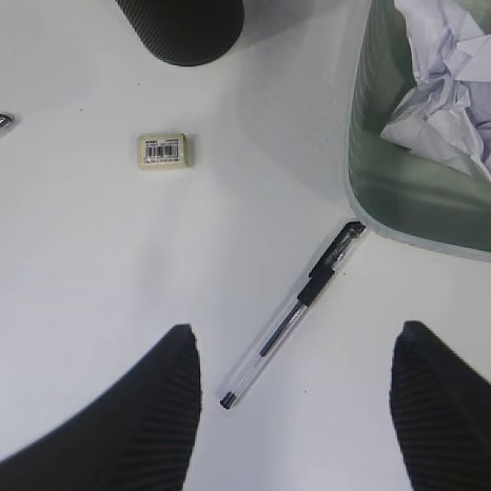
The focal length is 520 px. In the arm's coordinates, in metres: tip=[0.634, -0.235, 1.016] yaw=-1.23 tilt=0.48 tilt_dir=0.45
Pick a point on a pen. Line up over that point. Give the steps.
Pen: pixel (277, 333)
Spot straight below the gripper: (304, 284)
Offset right in the picture ≈ -0.019 m
Offset up in the picture ≈ -0.033 m
Picture right, in the arm's axes = (cos(yaw), sin(yaw)) = (cos(-1.23), sin(-1.23)) = (0.334, -0.942)
Picture up, in the arm's axes = (-sin(yaw), cos(yaw)) = (0.942, 0.334)
Move = offset right × picture right + offset up × picture up = -0.019 × (0.334, -0.942) + (-0.033) × (0.942, 0.334) = (-0.037, 0.007) m
Target = tip + move = (0.634, -0.235) + (-0.037, 0.007) = (0.597, -0.228) m
Length of the move = √((-0.037)² + 0.007²) = 0.038 m
Lined up already (within 0.02 m)? 0.038 ≥ 0.02, so no
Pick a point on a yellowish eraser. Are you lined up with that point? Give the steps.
Yellowish eraser: pixel (160, 150)
Spot straight below the gripper: (304, 284)
Offset right in the picture ≈ -0.099 m
Offset up in the picture ≈ 0.092 m
Picture right, in the arm's axes = (cos(yaw), sin(yaw)) = (cos(-1.23), sin(-1.23)) = (0.334, -0.942)
Picture up, in the arm's axes = (-sin(yaw), cos(yaw)) = (0.942, 0.334)
Move = offset right × picture right + offset up × picture up = -0.099 × (0.334, -0.942) + 0.092 × (0.942, 0.334) = (0.054, 0.124) m
Target = tip + move = (0.634, -0.235) + (0.054, 0.124) = (0.688, -0.111) m
Length of the move = √(0.054² + 0.124²) = 0.135 m
Lined up (within 0.02 m)? 0.135 ≥ 0.02, so no
